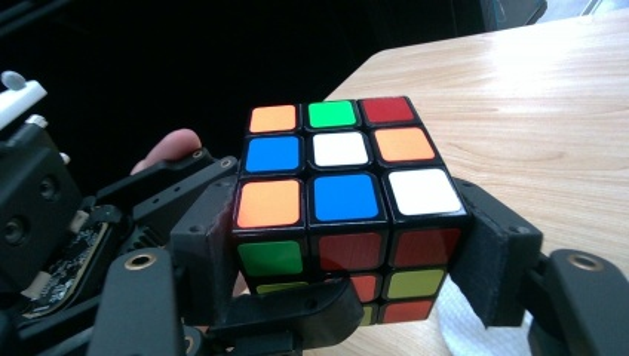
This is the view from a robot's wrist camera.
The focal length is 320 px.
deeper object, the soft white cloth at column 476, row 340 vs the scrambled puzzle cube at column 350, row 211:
soft white cloth
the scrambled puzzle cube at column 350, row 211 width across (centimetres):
5.5
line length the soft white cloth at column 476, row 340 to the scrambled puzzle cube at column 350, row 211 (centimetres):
16.3
